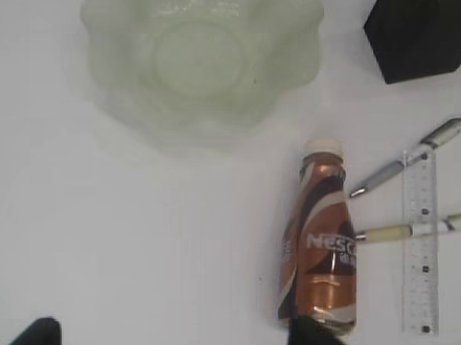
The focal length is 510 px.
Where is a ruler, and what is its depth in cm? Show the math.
Pixel: (420, 196)
Opposite edges: (420, 144), (421, 335)
Size in the image = sqrt((421 - 420)^2 + (335 - 144)^2) = 191 px
True size ≈ 16.7 cm
Depth = focal length * true size / size in the image = 510 * 16.7 / 191 = 44.6 cm
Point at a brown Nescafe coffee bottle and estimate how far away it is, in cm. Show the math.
Pixel: (318, 286)
Opposite edges: (283, 236), (354, 236)
Size in the image = 354 - 283 = 71 px
True size ≈ 5.3 cm
Depth = focal length * true size / size in the image = 510 * 5.3 / 71 = 38.1 cm
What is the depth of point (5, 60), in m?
0.514
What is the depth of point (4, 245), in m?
0.450
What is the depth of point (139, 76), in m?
0.499
